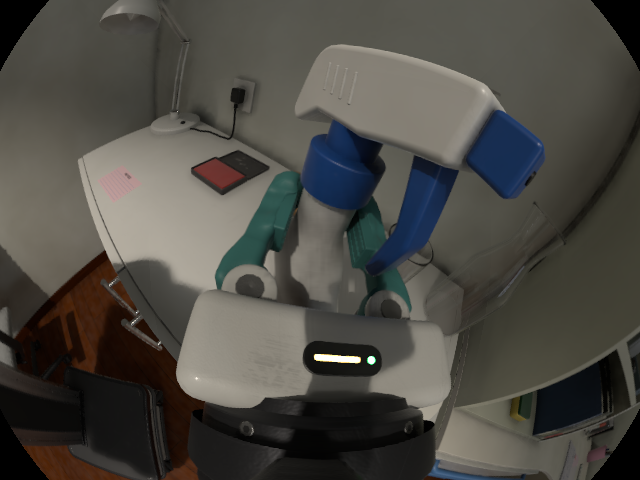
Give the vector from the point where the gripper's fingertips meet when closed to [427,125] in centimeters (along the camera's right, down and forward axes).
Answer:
(2.2, -0.3, -8.0)

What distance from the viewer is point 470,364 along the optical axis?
315 mm

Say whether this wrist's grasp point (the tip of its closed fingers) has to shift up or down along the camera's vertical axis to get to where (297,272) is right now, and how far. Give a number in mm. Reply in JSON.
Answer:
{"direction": "down", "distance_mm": 41}

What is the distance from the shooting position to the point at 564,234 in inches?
8.66

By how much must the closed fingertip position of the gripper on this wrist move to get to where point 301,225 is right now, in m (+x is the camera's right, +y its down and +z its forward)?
(-0.011, 0.017, -0.017)

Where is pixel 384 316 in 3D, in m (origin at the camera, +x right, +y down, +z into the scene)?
(0.023, 0.027, 0.071)

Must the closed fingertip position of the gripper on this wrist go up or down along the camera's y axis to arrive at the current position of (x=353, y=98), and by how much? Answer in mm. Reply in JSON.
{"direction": "up", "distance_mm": 22}

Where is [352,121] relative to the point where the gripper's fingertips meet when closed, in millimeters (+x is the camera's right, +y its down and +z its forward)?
(8, -14, -59)

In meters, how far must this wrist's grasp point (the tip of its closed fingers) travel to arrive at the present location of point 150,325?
0.265

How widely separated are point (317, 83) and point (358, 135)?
0.111 ft

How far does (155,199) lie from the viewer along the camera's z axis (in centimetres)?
32.4

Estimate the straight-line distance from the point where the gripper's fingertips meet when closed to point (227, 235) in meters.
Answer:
0.255

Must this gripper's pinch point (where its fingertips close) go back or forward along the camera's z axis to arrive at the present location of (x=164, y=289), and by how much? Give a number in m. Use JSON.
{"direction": "forward", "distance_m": 0.116}

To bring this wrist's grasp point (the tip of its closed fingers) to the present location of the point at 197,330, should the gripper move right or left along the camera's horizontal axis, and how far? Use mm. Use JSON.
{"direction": "left", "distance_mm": 28}

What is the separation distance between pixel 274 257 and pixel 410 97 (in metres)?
0.107

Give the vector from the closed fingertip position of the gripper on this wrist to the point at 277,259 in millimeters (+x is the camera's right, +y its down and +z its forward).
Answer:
(-26, 35, 2)

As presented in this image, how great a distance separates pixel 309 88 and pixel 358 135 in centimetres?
3.9

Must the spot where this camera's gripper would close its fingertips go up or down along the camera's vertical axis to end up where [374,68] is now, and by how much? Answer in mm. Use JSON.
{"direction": "up", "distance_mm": 26}

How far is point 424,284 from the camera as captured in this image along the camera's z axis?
1.246 feet

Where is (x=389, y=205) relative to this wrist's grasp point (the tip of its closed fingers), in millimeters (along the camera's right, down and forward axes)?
(140, -47, 307)
